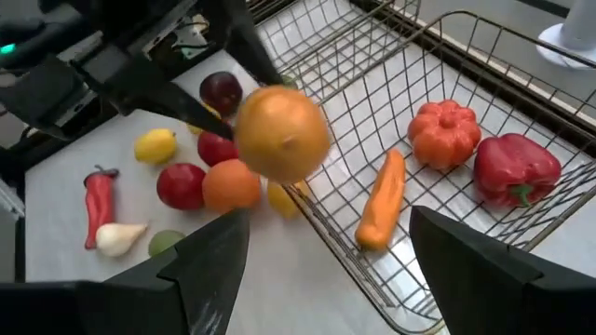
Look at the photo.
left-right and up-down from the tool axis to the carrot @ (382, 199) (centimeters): 8 to the right, 10 down
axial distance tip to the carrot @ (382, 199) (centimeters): 21
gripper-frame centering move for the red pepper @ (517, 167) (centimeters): 20 to the right, 5 down
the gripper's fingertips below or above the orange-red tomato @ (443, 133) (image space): below
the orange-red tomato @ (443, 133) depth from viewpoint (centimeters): 34
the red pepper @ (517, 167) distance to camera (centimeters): 30
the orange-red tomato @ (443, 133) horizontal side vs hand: right
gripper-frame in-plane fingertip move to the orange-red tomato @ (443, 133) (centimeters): 15 to the right, 3 down
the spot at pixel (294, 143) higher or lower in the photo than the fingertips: higher
